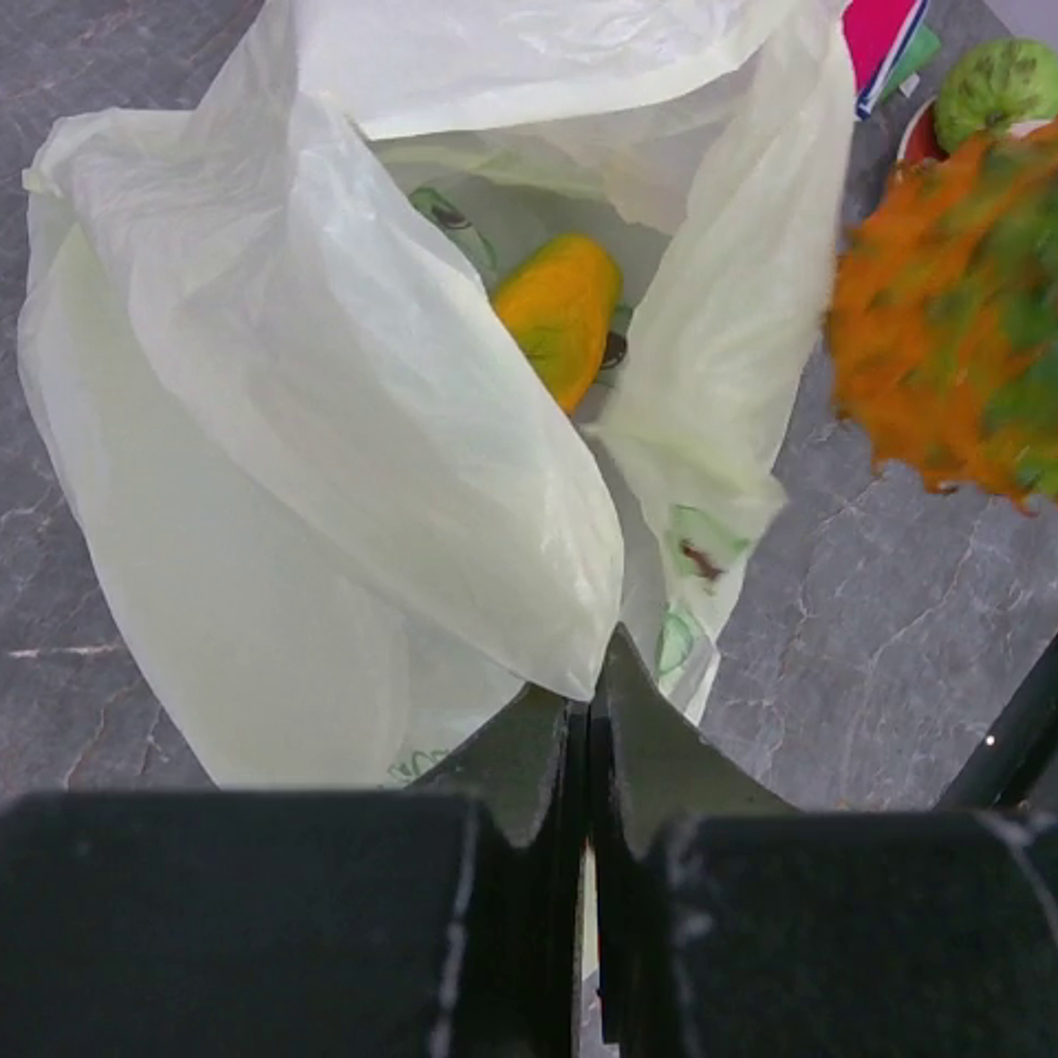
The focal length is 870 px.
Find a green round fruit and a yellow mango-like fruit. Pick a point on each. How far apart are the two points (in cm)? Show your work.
Green round fruit: at (999, 84), depth: about 49.5 cm
Yellow mango-like fruit: at (563, 309), depth: about 36.8 cm
Offset in the image plane: about 29.6 cm
Depth offset = 49.5 - 36.8 = 12.7 cm
Straight-line distance = sqrt(offset in the image plane^2 + depth offset^2) = sqrt(29.6^2 + 12.7^2) = 32.2 cm
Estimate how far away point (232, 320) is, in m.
0.13
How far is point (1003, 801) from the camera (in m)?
0.46
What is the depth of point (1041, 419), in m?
0.18
